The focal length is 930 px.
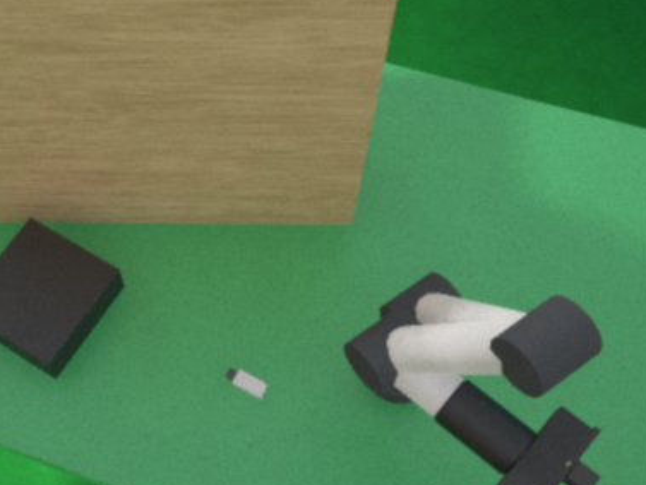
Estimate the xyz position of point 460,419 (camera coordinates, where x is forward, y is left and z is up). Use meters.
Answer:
(0.862, -0.121, -0.159)

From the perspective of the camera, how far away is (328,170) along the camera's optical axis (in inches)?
42.69

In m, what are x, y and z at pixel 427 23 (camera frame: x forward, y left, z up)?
(2.558, -0.273, 0.585)

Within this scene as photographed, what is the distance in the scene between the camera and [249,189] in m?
1.12

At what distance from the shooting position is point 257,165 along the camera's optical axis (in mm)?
1069

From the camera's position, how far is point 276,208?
1.16 metres

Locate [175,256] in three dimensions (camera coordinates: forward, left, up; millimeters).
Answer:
(1168, 186, -17)

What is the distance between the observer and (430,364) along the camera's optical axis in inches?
33.21

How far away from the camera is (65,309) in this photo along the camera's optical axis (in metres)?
1.07

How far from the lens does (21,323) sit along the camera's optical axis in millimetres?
1058

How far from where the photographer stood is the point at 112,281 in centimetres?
109.6

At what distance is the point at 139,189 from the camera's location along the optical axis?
111.0 cm

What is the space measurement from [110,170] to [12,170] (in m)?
0.12
